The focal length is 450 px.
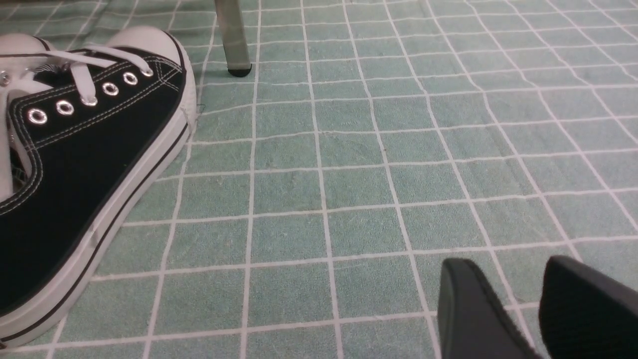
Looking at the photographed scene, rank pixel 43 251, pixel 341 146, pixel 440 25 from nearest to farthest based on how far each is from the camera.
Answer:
pixel 43 251
pixel 341 146
pixel 440 25

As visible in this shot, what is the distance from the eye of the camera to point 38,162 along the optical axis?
252 millimetres

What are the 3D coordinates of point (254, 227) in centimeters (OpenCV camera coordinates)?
(-4.8, 2.6, 29.7)

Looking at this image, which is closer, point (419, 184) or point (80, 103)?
point (80, 103)

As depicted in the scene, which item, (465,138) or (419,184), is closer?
(419,184)

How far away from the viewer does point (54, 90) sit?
270 millimetres

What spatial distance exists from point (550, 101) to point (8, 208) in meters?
0.394

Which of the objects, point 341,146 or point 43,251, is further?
point 341,146

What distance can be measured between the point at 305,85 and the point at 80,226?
23.7cm

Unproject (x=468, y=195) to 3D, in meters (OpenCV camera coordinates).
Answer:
(0.095, 0.005, 0.308)

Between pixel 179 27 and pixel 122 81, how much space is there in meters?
0.263

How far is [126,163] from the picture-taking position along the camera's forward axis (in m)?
0.292

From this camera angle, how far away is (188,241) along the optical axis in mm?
291

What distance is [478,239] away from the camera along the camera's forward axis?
0.280 meters

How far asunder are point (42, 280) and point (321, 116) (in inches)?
9.21

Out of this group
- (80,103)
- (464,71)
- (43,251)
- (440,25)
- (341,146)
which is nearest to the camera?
(43,251)

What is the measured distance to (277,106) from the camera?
1.315 feet

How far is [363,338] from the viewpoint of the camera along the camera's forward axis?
0.235 m

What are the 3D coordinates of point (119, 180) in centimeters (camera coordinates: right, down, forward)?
(-13.1, -0.4, 28.5)

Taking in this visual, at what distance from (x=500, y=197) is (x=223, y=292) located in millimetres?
190

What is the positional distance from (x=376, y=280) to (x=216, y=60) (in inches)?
12.40

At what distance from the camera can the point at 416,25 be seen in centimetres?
50.5

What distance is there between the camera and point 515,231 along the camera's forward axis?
283 mm
